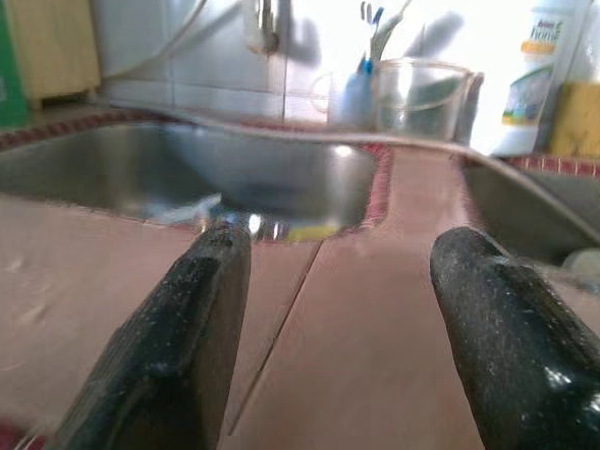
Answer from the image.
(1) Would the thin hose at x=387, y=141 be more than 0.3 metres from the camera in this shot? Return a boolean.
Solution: True
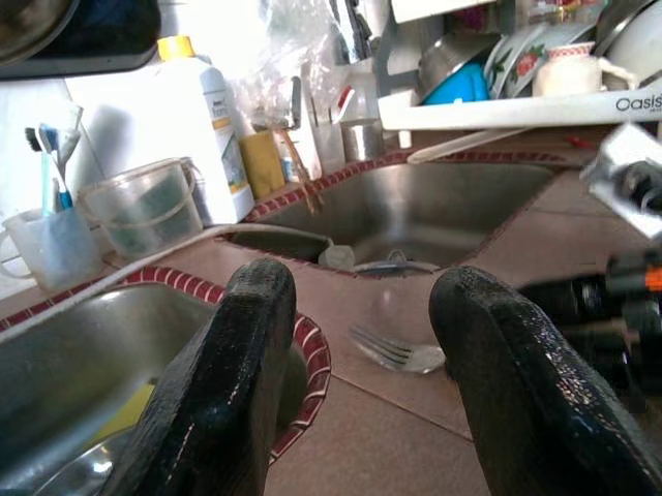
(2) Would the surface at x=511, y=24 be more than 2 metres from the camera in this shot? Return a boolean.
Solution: False
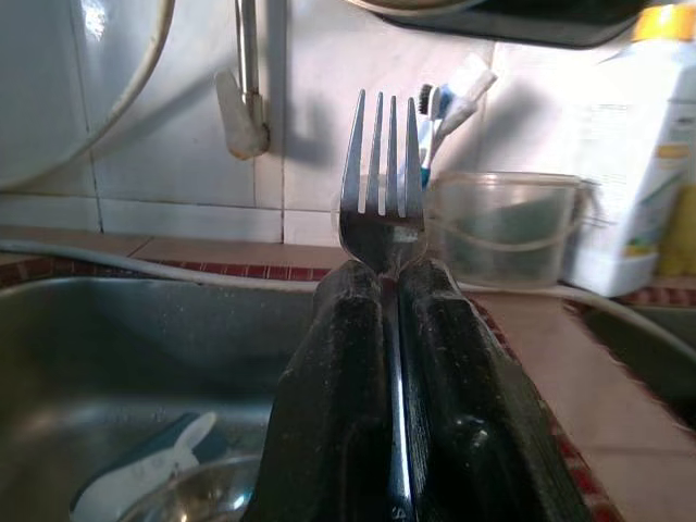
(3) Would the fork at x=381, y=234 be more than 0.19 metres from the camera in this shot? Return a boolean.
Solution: False
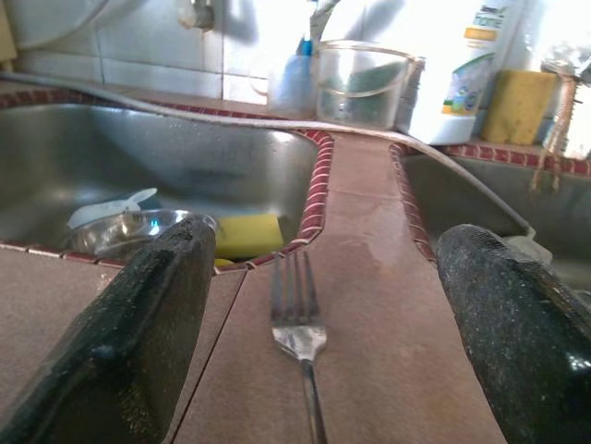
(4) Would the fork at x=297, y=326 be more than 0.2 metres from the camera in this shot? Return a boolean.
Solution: False
